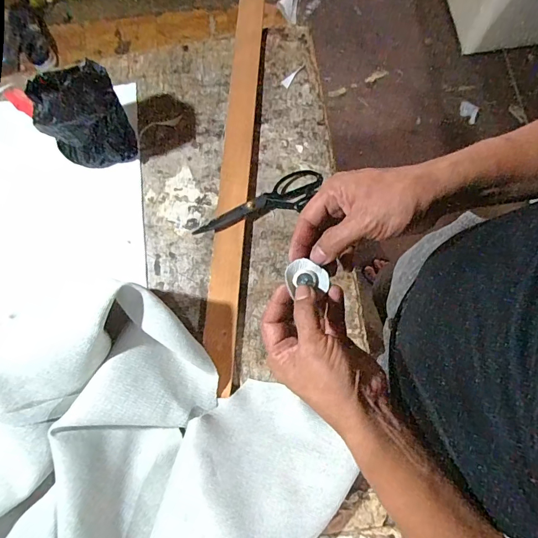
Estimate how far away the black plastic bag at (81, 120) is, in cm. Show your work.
Endpoints: (71, 66), (103, 168)
Physical size ~ 16.7 cm
Size in the image = sqrt((103 - 71)**2 + (168 - 66)**2) = 107 px
Focal length ~ 400 px
Depth = focal length * physical size / size in the image = 400 * 16.7 / 107 = 62.4 cm
